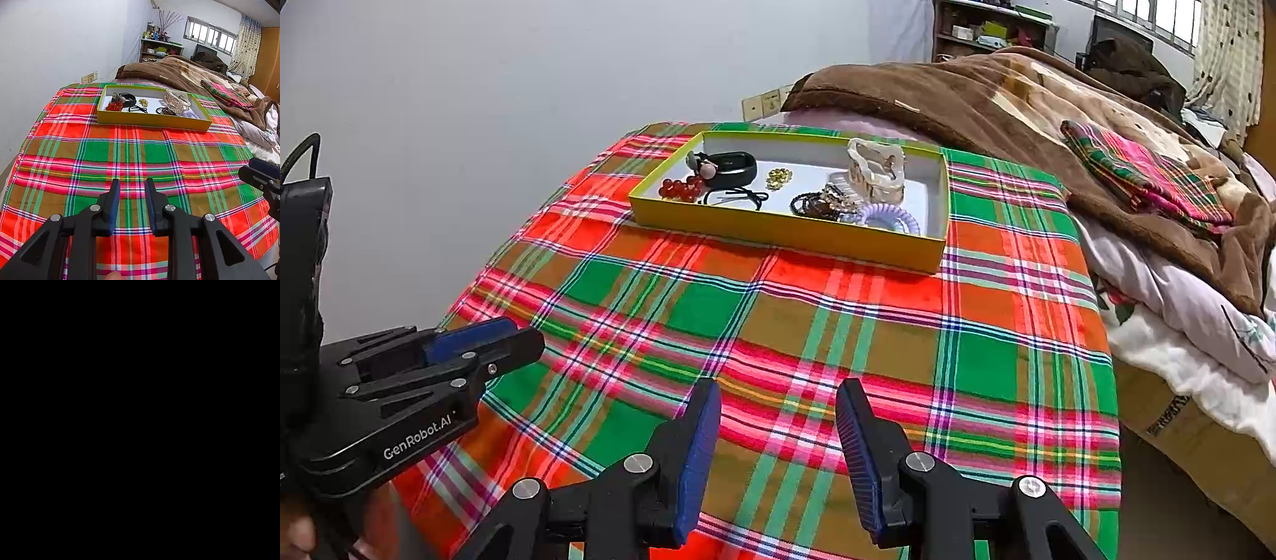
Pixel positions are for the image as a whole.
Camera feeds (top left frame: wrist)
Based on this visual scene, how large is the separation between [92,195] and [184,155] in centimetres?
17.8

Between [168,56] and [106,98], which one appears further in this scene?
[168,56]

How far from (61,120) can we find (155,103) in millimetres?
259

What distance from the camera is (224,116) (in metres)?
0.398

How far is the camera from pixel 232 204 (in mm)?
178

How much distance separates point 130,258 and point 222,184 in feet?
0.661

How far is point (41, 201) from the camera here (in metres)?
0.139

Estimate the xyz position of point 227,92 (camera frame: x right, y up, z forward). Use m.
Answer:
(0.620, 0.339, 0.751)

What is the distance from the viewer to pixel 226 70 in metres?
1.842

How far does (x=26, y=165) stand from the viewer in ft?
0.564

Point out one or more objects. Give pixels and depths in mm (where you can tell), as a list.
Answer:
- black hair tie (137,109)
- black band (127,99)
- yellow tray (153,121): 286 mm
- plaid cloth (134,155): 232 mm

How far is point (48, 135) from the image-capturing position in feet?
0.753

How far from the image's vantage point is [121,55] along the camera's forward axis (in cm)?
152.1

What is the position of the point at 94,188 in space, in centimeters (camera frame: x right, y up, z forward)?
(-6.6, -7.0, 17.6)

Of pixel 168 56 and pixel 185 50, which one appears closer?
pixel 168 56

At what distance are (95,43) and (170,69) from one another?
848 mm

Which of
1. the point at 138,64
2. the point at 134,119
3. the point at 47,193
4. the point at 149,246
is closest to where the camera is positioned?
the point at 149,246

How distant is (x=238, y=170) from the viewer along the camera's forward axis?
238 millimetres
